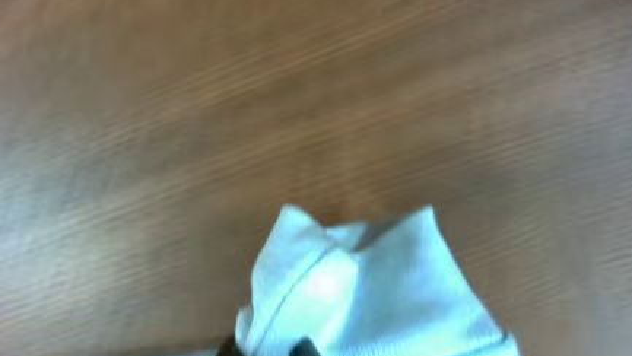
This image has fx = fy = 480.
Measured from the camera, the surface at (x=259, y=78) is 5.6 in away.
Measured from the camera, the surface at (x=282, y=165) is 5.7 in away.
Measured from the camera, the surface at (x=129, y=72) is 5.6 in away.
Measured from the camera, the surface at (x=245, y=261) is 5.8 in away.
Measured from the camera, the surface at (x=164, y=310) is 5.9 in away.
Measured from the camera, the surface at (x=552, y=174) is 5.8 in away.
